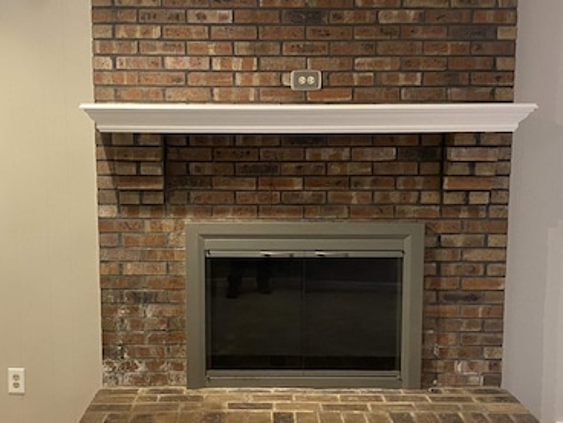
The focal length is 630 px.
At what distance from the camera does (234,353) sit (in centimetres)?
280

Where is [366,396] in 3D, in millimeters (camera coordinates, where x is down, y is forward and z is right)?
(790, 2682, 363)

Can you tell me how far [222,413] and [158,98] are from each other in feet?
4.28

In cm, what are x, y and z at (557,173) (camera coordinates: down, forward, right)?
(-16, 280, 121)

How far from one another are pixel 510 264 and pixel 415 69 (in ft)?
3.14

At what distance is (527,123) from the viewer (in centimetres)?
278

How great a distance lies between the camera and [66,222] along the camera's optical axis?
9.09ft

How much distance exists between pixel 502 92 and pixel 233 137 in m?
1.15

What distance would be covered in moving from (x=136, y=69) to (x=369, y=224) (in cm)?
117

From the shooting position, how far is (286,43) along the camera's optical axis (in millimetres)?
2650

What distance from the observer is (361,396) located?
268 centimetres

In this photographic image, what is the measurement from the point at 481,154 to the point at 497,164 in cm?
10

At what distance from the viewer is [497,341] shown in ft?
9.14

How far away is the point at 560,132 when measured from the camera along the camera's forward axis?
279 cm

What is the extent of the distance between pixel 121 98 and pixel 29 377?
132cm

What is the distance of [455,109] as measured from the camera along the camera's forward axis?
247cm

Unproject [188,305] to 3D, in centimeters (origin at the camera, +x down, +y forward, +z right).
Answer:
(41, 273, -40)

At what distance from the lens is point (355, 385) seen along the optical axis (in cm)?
278
